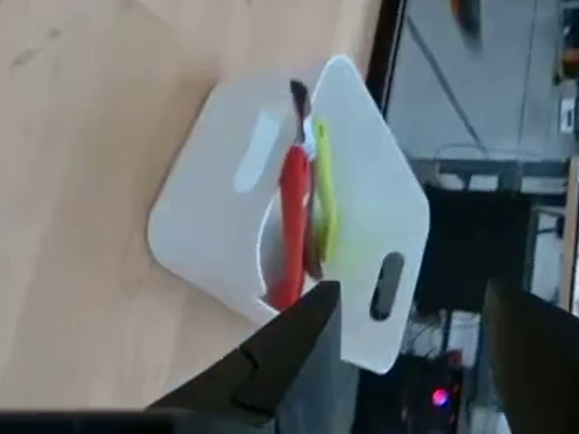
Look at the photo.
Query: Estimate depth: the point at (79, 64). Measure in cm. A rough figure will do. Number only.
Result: 26
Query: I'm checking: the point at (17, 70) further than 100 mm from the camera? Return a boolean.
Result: true
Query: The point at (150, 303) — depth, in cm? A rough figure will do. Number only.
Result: 30
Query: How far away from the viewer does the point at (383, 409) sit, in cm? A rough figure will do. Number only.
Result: 235
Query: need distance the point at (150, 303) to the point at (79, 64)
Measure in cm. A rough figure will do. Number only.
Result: 13
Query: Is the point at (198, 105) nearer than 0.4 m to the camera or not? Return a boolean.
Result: true
